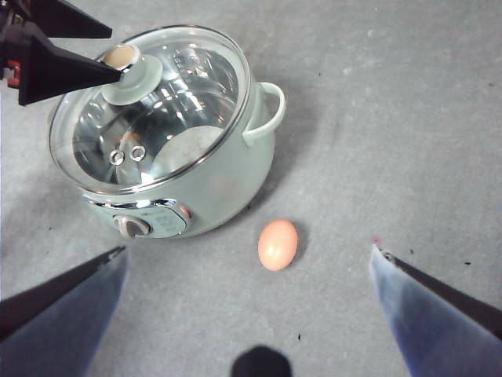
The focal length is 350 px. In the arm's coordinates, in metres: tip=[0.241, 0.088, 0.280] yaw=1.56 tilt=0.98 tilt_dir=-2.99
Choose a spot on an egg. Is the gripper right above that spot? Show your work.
Egg: at (278, 243)
Where the gripper would land: (315, 360)
Gap right in the image: about -0.028 m
Gap up in the image: about 0.108 m
Image right, in the arm's axes = (cos(yaw), sin(yaw)) = (cos(1.56), sin(1.56)) = (0.011, 1.000)
Image up, in the arm's axes = (-sin(yaw), cos(yaw)) = (-1.000, 0.011)
Move = gap right * image right + gap up * image up = -0.028 * (0.011, 1.000) + 0.108 * (-1.000, 0.011) = (-0.108, -0.027) m
New position = tip + move = (0.241, 0.088) + (-0.108, -0.027) = (0.133, 0.061) m
Length of the move = sqrt((-0.108)^2 + (-0.027)^2) = 0.111 m
Lined up (within 0.02 m)? 0.111 >= 0.02, so no
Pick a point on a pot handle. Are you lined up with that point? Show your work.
Pot handle: at (249, 135)
Where the gripper would land: (315, 360)
Gap right in the image: about -0.041 m
Gap up in the image: about 0.190 m
Image right, in the arm's axes = (cos(yaw), sin(yaw)) = (cos(1.56), sin(1.56)) = (0.011, 1.000)
Image up, in the arm's axes = (-sin(yaw), cos(yaw)) = (-1.000, 0.011)
Move = gap right * image right + gap up * image up = -0.041 * (0.011, 1.000) + 0.190 * (-1.000, 0.011) = (-0.190, -0.039) m
New position = tip + move = (0.241, 0.088) + (-0.190, -0.039) = (0.051, 0.049) m
Length of the move = sqrt((-0.190)^2 + (-0.039)^2) = 0.194 m
Lined up (within 0.02 m)? 0.194 >= 0.02, so no
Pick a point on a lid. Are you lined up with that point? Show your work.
Lid: at (126, 135)
Where the gripper would land: (315, 360)
Gap right in the image: about -0.219 m
Gap up in the image: about 0.261 m
Image right, in the arm's axes = (cos(yaw), sin(yaw)) = (cos(1.56), sin(1.56)) = (0.011, 1.000)
Image up, in the arm's axes = (-sin(yaw), cos(yaw)) = (-1.000, 0.011)
Move = gap right * image right + gap up * image up = -0.219 * (0.011, 1.000) + 0.261 * (-1.000, 0.011) = (-0.263, -0.216) m
New position = tip + move = (0.241, 0.088) + (-0.263, -0.216) = (-0.022, -0.128) m
Length of the move = sqrt((-0.263)^2 + (-0.216)^2) = 0.340 m
Lined up (within 0.02 m)? 0.340 >= 0.02, so no
